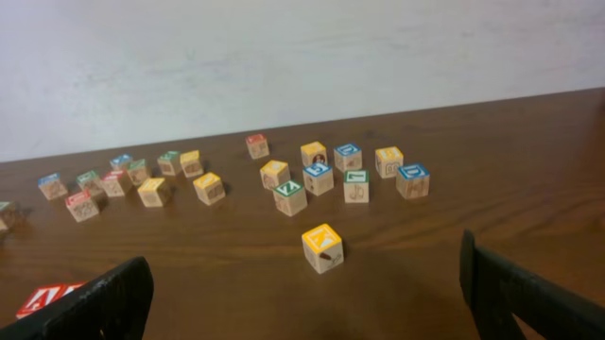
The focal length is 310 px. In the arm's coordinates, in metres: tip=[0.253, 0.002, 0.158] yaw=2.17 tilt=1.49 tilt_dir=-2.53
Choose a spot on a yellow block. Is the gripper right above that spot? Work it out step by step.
Yellow block: at (319, 237)
Where the gripper would land: below the image
Error right in the image: about 0.001 m
Error up in the image: about 0.169 m
Image right, in the arm's axes = (cos(yaw), sin(yaw)) = (cos(2.17), sin(2.17)) = (-0.564, 0.826)
Image up, in the arm's axes = (-sin(yaw), cos(yaw)) = (-0.826, -0.564)
Move = error right * image right + error up * image up = 0.001 * (-0.564, 0.826) + 0.169 * (-0.826, -0.564) = (-0.140, -0.094) m
Target = tip + move = (0.253, 0.002) + (-0.140, -0.094) = (0.113, -0.092) m
Distance to move = sqrt((-0.140)^2 + (-0.094)^2) = 0.169 m
Lined up (within 0.02 m)? 0.169 >= 0.02, so no
